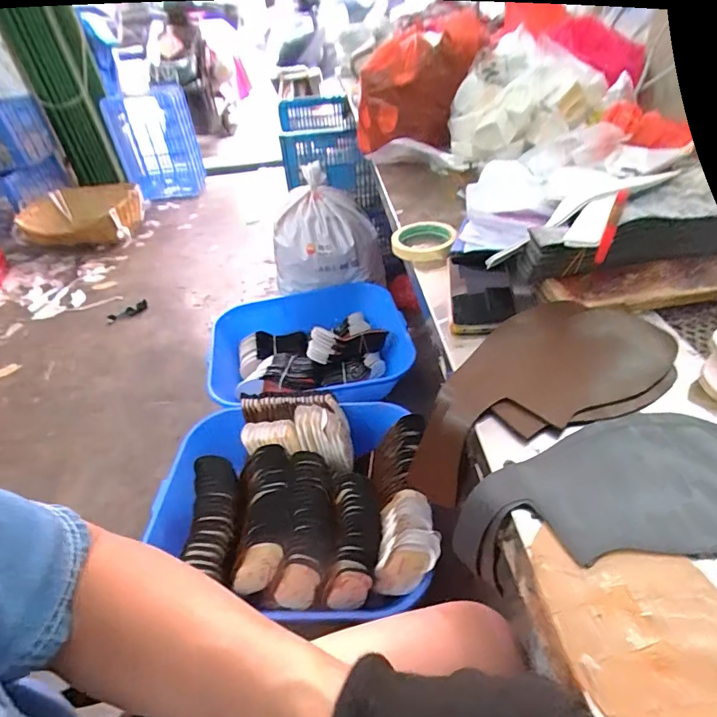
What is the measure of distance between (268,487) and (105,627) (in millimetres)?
726

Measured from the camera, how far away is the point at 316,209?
4.963ft

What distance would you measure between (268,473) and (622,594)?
0.78 meters

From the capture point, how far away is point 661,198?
1.807 ft

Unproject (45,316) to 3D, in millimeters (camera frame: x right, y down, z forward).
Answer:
(-1422, -193, 2086)

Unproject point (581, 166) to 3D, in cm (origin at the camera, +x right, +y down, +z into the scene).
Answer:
(35.4, -30.5, 72.8)

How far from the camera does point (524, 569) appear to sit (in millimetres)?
322

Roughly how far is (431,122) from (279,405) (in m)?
0.71

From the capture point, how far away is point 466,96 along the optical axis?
2.740 feet

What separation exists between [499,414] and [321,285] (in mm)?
1269

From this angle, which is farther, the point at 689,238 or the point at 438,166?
the point at 438,166

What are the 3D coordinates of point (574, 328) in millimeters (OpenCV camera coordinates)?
(221, -31, 469)

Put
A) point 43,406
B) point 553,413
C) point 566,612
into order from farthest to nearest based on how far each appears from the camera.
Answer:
point 43,406 > point 553,413 > point 566,612

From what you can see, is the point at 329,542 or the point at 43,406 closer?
the point at 329,542

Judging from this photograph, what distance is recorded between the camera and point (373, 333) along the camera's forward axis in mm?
1455

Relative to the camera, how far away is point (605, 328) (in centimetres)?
47.0

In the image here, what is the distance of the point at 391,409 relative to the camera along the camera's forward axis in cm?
123.3

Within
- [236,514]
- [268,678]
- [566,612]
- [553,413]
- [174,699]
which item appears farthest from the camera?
[236,514]

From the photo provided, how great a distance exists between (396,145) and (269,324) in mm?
901

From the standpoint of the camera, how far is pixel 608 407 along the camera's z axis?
1.312 feet

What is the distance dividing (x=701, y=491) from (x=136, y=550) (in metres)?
0.39

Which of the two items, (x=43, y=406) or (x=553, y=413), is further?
(x=43, y=406)

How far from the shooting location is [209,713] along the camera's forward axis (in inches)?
8.47
